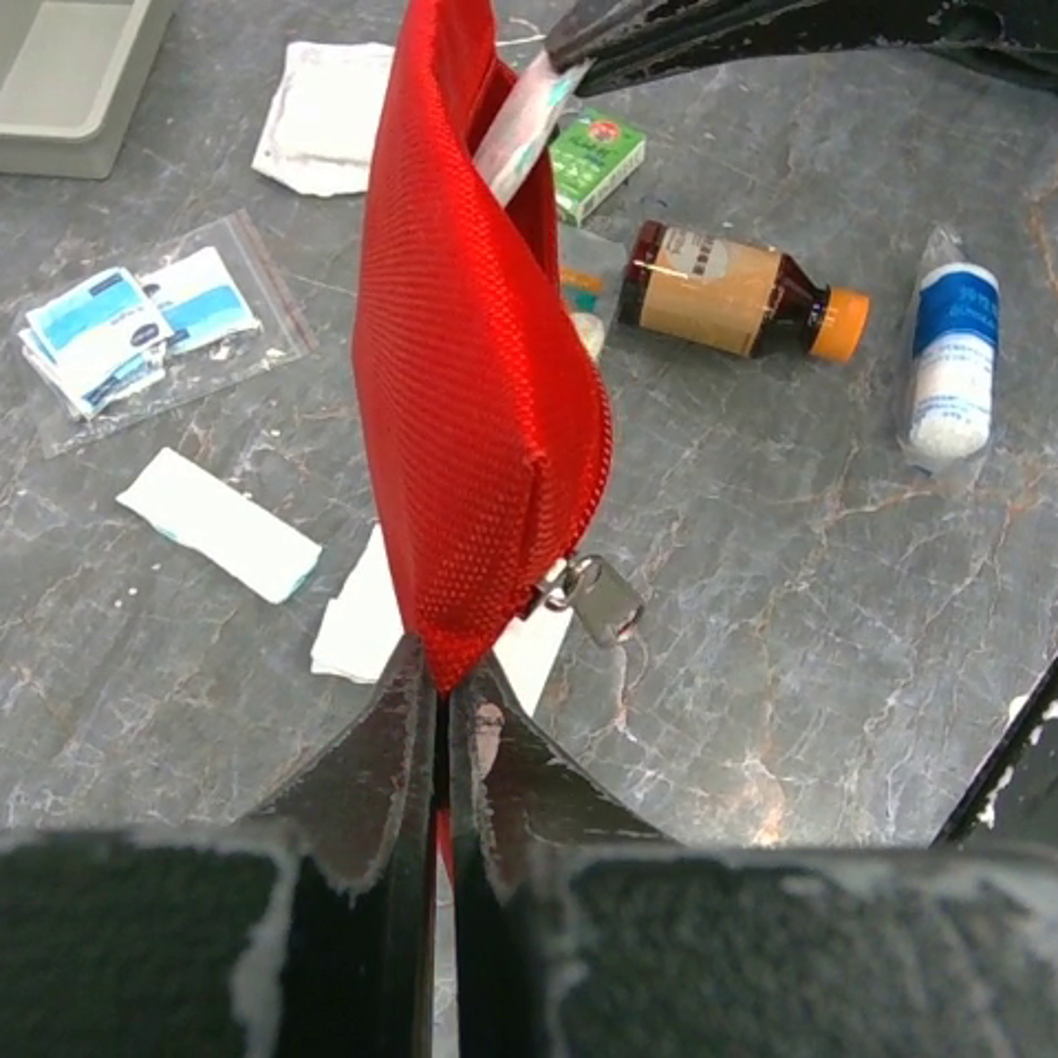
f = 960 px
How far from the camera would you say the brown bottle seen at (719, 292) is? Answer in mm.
386 mm
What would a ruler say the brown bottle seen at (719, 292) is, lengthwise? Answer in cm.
9.9 cm
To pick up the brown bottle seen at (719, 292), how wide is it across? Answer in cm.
4.3 cm
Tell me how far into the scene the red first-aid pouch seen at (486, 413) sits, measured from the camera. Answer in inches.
4.1 in
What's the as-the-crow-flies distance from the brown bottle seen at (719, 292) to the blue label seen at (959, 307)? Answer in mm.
100 mm
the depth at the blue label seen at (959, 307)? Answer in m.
0.389 m
